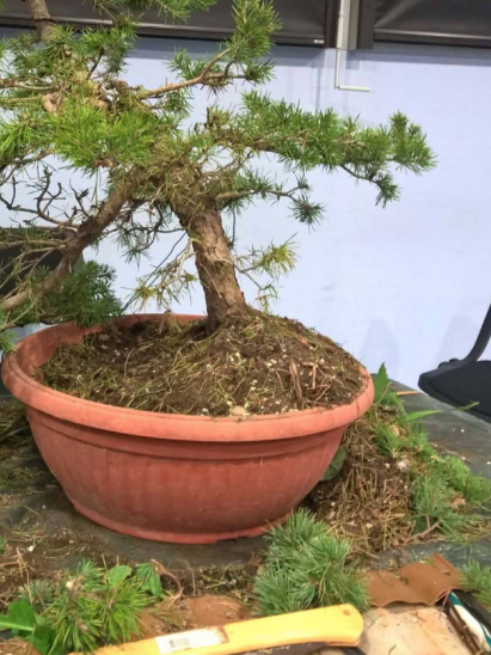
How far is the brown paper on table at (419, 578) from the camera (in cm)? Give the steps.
Opposite edges: (369, 597), (460, 573)
Real span ≈ 11.5 cm
Apparent span = sqrt((460 - 369)^2 + (597 - 573)^2) = 94 px
Focal length ≈ 720 px
Depth = focal length * real span / apparent span = 720 * 11.5 / 94 = 88.1 cm
